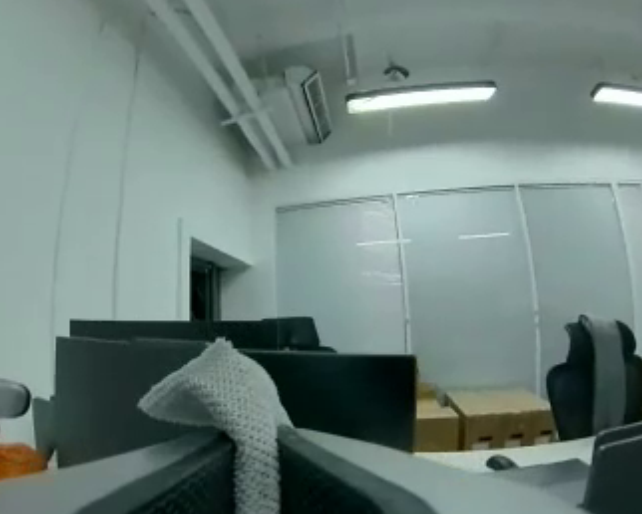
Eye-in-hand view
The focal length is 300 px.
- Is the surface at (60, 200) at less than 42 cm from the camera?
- Nope
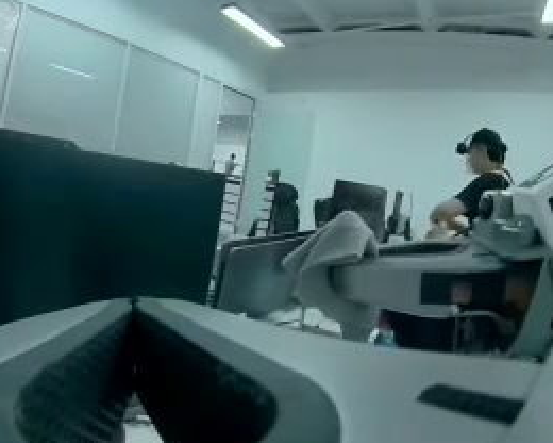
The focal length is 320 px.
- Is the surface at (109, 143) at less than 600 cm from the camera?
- Yep
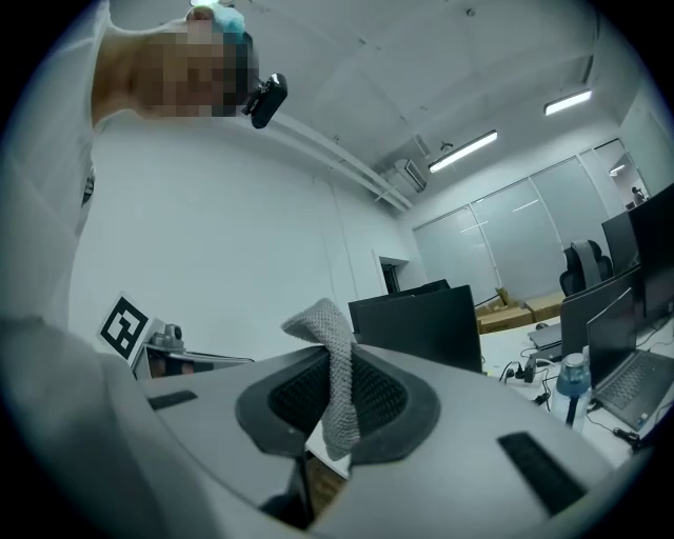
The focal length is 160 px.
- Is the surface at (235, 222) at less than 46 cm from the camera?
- Nope
